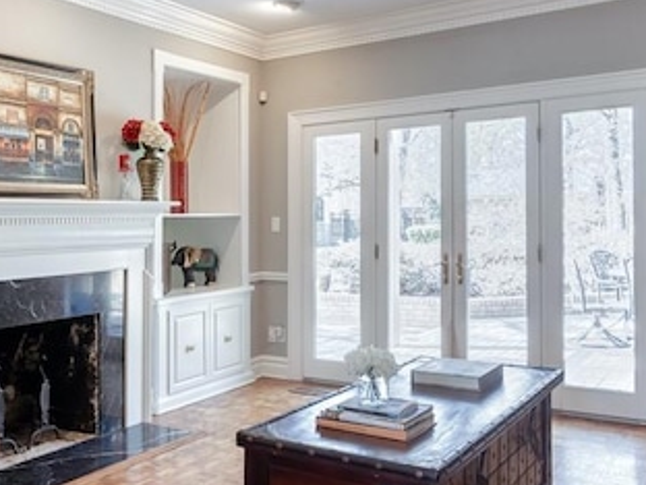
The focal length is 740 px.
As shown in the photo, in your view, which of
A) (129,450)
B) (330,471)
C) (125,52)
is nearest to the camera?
(330,471)

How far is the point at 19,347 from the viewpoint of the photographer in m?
4.02

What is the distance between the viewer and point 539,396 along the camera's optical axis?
2664 millimetres

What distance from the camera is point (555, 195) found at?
15.5 feet

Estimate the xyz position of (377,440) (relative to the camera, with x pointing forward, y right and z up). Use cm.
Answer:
(207, 15, -56)

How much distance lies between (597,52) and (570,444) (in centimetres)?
231

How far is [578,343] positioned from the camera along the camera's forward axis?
184 inches

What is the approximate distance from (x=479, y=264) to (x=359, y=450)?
3152 millimetres

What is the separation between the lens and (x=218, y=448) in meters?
3.90

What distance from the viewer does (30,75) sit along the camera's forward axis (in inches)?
151

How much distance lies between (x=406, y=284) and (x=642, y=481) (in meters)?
2.13

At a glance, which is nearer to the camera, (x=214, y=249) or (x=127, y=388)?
(x=127, y=388)

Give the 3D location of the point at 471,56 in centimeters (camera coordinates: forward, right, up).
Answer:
(505, 95, 120)

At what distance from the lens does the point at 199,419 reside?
4.49 meters

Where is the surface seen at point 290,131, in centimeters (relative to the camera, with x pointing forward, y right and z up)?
(571, -26, 83)

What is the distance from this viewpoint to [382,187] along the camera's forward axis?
5321 millimetres

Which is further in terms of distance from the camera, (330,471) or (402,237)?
(402,237)

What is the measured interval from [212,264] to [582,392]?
2.71 meters

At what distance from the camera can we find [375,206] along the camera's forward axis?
534 centimetres

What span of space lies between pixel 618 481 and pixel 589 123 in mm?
2182

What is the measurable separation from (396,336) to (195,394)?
57.8 inches

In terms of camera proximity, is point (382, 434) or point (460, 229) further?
point (460, 229)

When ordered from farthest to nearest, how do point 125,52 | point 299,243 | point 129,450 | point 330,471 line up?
point 299,243 > point 125,52 > point 129,450 > point 330,471
